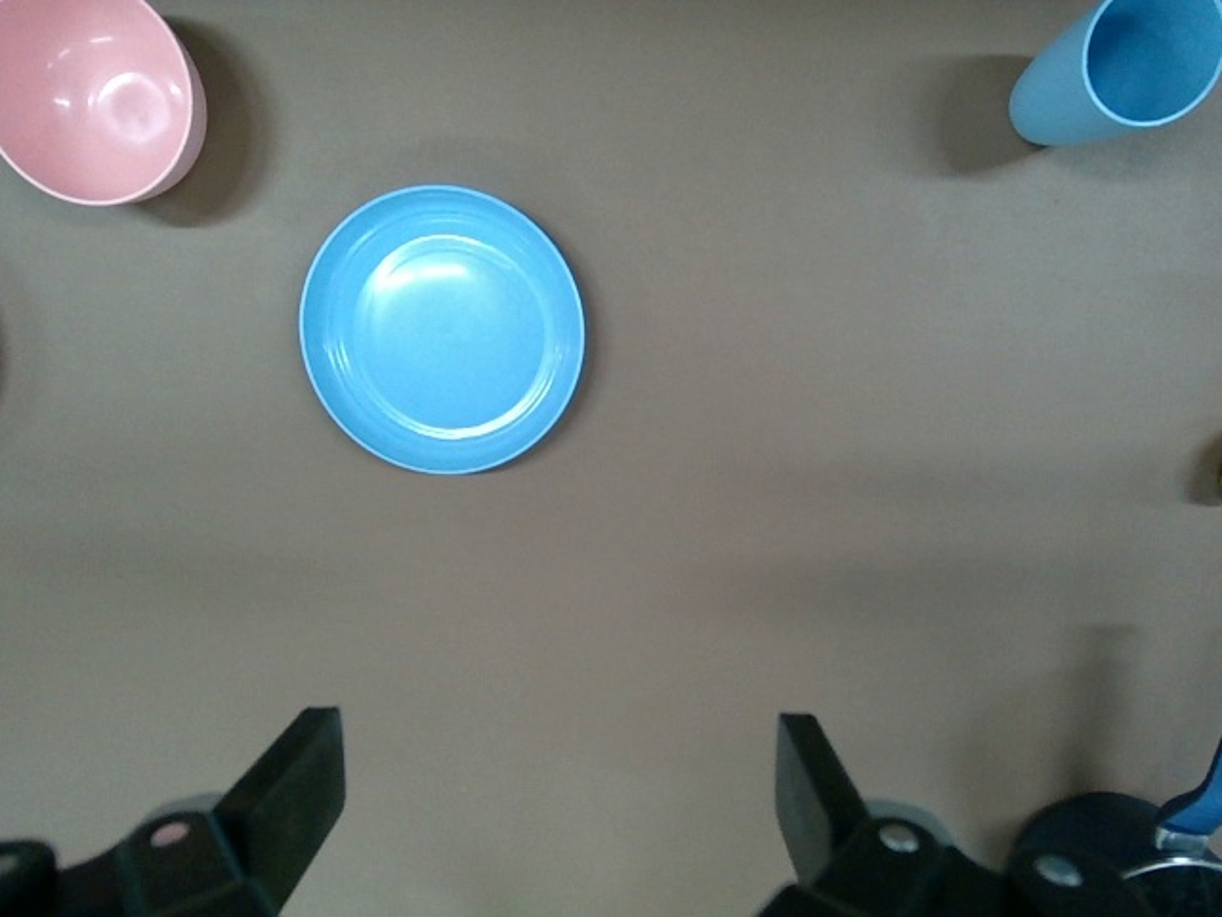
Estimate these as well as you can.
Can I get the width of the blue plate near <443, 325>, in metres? Looks like 0.199 metres.
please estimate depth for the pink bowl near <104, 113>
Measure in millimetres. 502 millimetres.
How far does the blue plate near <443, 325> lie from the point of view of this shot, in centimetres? 53.3 centimetres from the camera.
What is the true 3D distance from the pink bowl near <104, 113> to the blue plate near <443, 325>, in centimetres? Roughly 26.9 centimetres.
